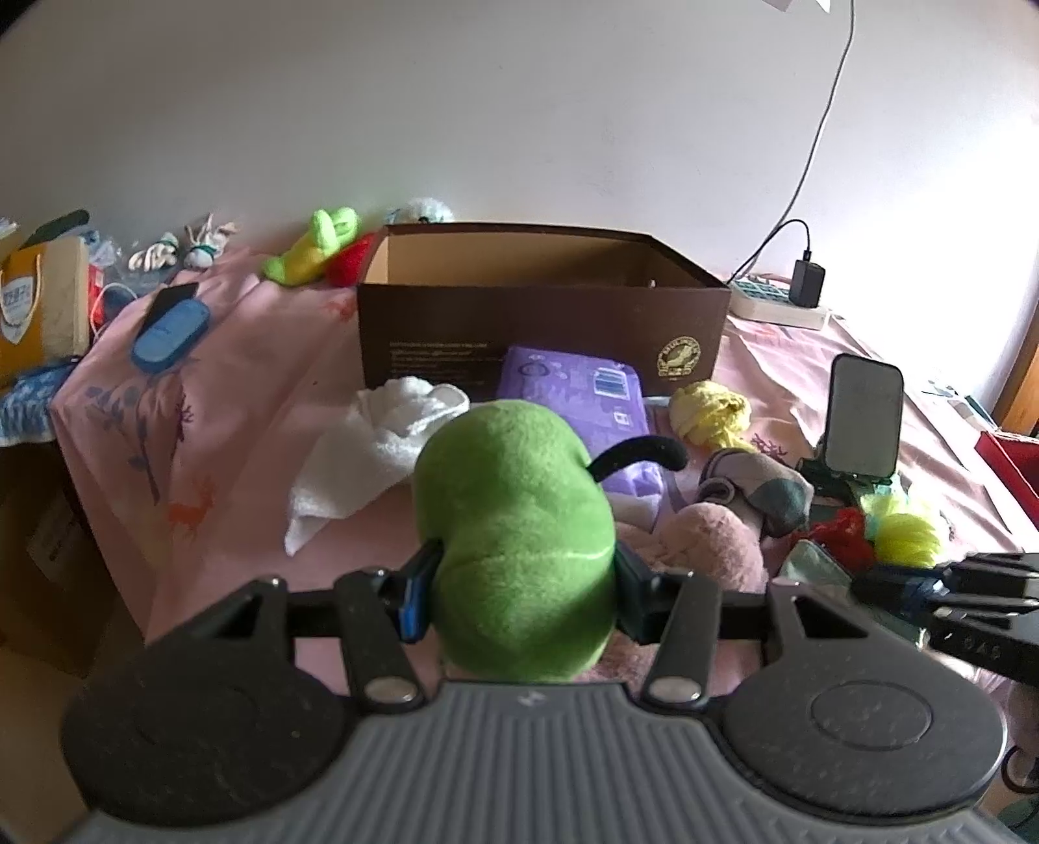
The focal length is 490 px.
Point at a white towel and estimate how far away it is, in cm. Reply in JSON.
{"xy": [371, 448], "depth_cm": 26.6}
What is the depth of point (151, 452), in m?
0.40
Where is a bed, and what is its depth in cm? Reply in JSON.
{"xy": [215, 455], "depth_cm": 37.4}
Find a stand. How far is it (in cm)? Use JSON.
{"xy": [867, 422], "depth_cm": 28.2}
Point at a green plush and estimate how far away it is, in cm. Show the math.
Location: (513, 520)
Edges: (442, 554), (614, 528)
Span in the image = sqrt((614 - 442)^2 + (554 - 528)^2) = 174 px
Physical span ≈ 4.4 cm
Depth = focal length * physical span / span in the image = 490 * 4.4 / 174 = 12.4 cm
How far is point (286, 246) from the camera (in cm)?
76.0
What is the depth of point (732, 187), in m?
0.74
